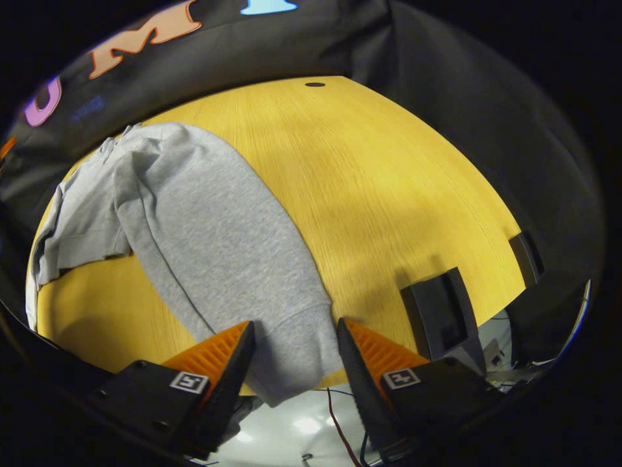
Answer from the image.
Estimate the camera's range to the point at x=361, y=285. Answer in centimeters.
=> 16.2 centimeters
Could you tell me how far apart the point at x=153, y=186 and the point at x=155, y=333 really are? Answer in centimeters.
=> 20.9 centimeters
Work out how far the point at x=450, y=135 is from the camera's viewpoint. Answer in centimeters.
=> 55.0 centimeters
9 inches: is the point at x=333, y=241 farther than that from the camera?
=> no
